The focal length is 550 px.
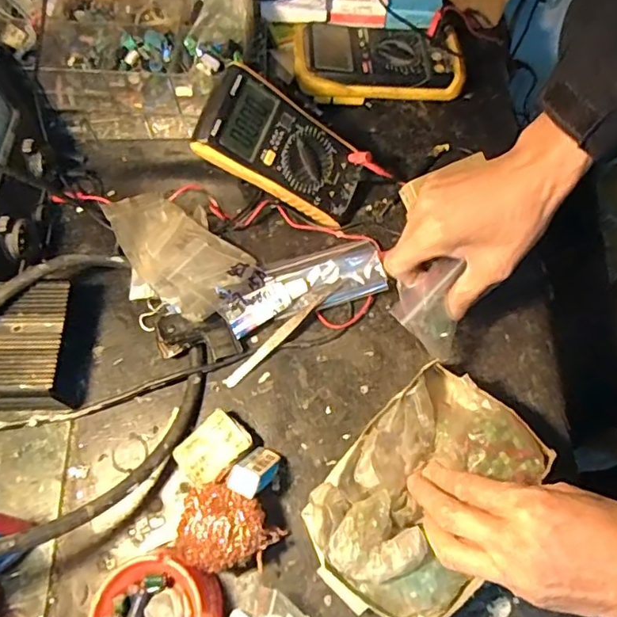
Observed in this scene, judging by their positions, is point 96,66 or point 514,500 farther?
point 96,66

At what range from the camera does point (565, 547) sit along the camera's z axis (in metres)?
0.336

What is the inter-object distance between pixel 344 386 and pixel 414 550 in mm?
152

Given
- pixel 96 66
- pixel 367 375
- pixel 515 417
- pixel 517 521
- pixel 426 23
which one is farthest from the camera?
pixel 426 23

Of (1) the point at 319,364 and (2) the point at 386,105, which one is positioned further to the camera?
(2) the point at 386,105

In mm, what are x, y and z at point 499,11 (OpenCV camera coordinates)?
(236, -368, 658)

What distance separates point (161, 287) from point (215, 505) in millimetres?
186

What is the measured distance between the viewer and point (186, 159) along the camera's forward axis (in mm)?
610

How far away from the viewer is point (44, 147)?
0.533 metres

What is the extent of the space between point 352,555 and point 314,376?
0.159 meters

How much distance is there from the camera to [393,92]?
605mm

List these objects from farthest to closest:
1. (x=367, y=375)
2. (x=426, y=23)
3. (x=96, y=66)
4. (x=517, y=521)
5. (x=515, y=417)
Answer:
(x=426, y=23) → (x=96, y=66) → (x=367, y=375) → (x=515, y=417) → (x=517, y=521)

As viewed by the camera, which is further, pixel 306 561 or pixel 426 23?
pixel 426 23

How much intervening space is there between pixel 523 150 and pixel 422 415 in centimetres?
22.2

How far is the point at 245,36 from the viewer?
21.12 inches

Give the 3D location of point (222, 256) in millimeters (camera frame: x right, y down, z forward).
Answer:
(-82, -51, 520)

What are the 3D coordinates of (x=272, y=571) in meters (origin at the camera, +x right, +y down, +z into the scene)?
(-0.028, 0.203, 0.445)

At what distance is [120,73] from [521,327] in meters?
0.444

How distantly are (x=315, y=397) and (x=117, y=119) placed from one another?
0.361 metres

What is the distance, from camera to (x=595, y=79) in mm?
361

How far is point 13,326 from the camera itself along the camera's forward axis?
0.464 m

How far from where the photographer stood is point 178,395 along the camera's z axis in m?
0.499

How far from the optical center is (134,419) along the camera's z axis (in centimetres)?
49.6
